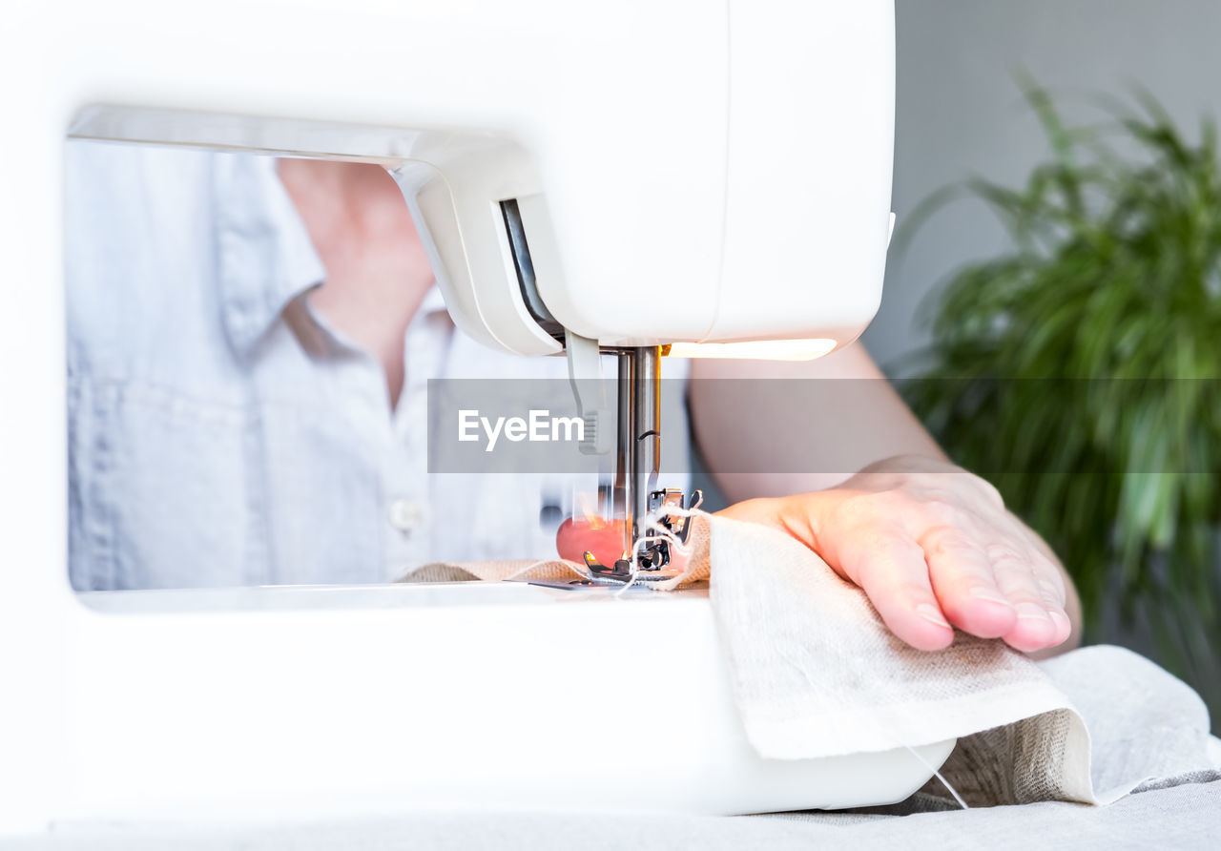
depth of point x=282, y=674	41 cm
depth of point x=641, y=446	47 cm
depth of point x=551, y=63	43 cm
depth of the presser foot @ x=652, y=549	47 cm
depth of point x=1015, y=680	43 cm
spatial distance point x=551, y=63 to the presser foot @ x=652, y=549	13 cm
